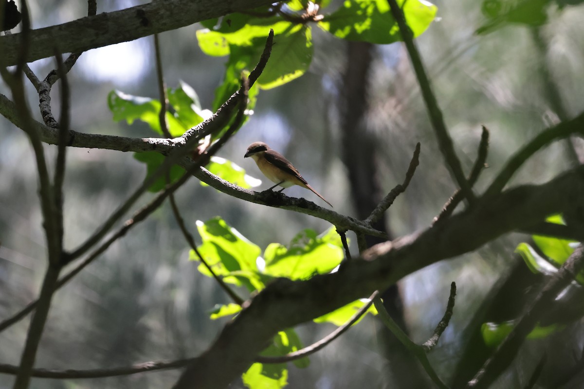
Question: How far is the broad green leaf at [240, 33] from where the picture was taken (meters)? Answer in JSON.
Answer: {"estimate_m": 1.25}

